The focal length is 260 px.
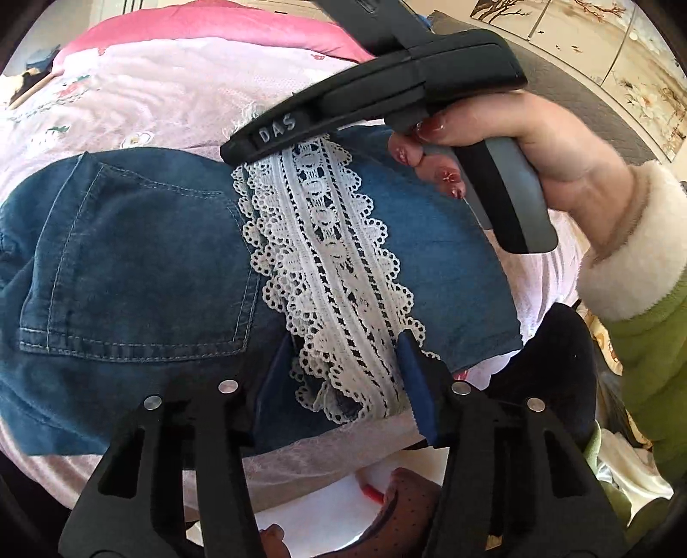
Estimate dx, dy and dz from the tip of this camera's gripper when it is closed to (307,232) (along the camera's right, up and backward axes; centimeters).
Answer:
(-1.8, 5.6, -0.3)

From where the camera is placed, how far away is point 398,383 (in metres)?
0.113

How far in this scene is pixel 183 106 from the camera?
0.726 feet

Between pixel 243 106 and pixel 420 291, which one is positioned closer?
pixel 420 291

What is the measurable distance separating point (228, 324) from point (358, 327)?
0.194ft

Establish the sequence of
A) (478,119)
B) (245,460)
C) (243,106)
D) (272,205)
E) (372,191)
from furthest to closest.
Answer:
(243,106)
(372,191)
(272,205)
(245,460)
(478,119)

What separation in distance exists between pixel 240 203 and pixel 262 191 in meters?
0.014

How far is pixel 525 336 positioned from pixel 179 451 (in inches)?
11.75

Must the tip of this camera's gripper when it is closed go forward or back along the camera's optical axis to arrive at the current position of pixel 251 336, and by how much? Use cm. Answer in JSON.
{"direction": "back", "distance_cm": 2.2}

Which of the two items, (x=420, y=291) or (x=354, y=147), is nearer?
(x=420, y=291)

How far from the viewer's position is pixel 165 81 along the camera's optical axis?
24.2 cm

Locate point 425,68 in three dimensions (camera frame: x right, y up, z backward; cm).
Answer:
(2.8, 6.9, -6.6)

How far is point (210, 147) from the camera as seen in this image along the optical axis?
0.642ft

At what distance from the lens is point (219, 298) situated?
111mm

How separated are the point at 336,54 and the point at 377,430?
82.8 centimetres

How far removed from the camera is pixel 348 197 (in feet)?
0.499

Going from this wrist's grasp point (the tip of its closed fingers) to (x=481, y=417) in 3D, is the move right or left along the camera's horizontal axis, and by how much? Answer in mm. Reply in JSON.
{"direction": "right", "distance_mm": 40}

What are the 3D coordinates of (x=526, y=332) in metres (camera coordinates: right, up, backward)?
(0.198, -0.064, -0.229)

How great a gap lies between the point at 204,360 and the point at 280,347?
3.3 cm

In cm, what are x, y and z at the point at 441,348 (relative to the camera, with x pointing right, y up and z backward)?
(5.6, -4.2, -13.9)

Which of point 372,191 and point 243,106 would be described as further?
point 243,106

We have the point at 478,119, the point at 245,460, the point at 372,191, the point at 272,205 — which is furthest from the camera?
the point at 372,191

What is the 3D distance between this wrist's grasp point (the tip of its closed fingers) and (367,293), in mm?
28

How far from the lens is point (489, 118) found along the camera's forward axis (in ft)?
0.251

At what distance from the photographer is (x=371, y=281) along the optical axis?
13.6cm

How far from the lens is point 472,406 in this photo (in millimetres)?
65

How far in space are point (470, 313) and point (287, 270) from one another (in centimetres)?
11.5
